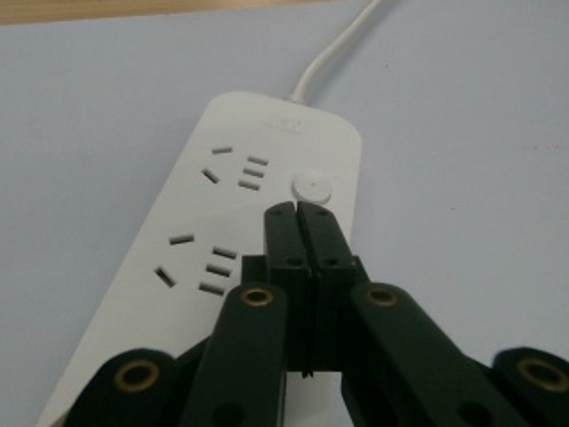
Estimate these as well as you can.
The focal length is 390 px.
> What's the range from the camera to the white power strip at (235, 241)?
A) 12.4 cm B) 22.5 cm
A
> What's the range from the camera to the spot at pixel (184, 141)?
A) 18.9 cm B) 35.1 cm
A
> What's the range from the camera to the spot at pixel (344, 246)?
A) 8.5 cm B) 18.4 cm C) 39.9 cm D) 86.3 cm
A
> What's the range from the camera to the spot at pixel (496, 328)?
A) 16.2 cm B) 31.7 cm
A
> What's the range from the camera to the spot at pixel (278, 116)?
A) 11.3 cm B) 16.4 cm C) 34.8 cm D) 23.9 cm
B
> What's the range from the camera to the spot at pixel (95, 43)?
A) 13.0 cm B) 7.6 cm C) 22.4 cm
C
